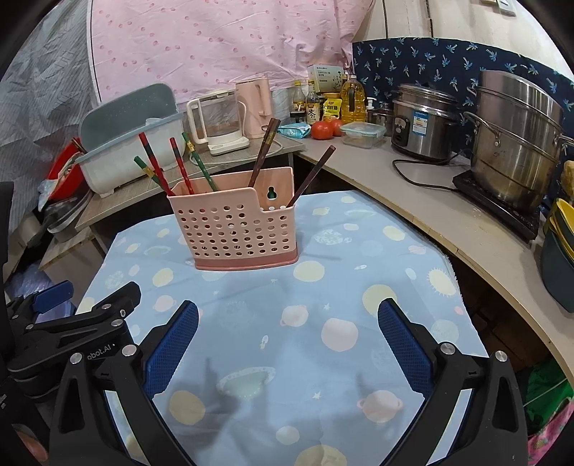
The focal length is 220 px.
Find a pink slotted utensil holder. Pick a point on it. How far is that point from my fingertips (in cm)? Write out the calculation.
Where the fingertips would meet: at (290, 302), depth ≈ 12.9 cm
Pink slotted utensil holder: at (228, 232), depth ≈ 31.9 cm
Ahead = object depth − fingertip depth = 31.9 − 12.9 = 19.0 cm
Right of the fingertips ≈ -9.0 cm
Down from the fingertips ≈ -5.0 cm
Straight-line distance = √(ahead² + right² + down²) = √(19.0² + (-9.0)² + (-5.0)²) = 21.6 cm
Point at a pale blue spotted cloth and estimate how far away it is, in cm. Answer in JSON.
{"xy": [287, 374], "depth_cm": 22.6}
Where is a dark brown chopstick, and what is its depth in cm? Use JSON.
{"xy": [329, 151], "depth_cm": 23.2}
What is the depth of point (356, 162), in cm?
61.5
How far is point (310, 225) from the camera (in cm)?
44.4
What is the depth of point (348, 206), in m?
0.50
